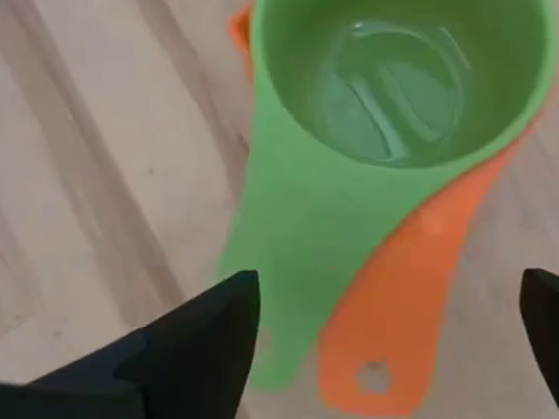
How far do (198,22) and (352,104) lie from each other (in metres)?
0.08

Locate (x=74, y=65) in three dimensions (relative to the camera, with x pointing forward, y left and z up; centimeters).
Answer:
(20.2, 8.3, 5.9)

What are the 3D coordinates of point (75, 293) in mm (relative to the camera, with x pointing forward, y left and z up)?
(185, 75, -31)

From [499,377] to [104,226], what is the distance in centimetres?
15.4

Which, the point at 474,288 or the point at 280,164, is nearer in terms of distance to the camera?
the point at 280,164

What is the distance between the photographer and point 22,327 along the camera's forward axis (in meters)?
0.19

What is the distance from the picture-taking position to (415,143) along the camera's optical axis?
0.514 feet

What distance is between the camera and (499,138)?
0.11 m

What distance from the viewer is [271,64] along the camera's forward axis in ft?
0.44

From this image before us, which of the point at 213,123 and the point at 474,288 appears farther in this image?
the point at 213,123

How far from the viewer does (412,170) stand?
0.11 m

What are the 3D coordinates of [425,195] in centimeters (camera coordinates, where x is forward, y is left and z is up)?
(11.2, -3.6, 0.4)

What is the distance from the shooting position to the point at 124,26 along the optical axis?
0.20 meters

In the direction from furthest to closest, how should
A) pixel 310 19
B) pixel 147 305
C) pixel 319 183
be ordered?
pixel 147 305 → pixel 310 19 → pixel 319 183

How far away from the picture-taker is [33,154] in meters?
0.20

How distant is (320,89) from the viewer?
16.6 centimetres

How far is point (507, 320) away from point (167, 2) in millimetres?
181

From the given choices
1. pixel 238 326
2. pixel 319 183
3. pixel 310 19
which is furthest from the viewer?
pixel 310 19

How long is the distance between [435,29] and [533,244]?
0.269ft

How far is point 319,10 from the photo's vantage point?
15.3 centimetres

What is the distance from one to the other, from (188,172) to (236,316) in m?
0.10

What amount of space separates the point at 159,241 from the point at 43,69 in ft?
0.29

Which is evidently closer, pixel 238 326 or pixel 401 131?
pixel 238 326
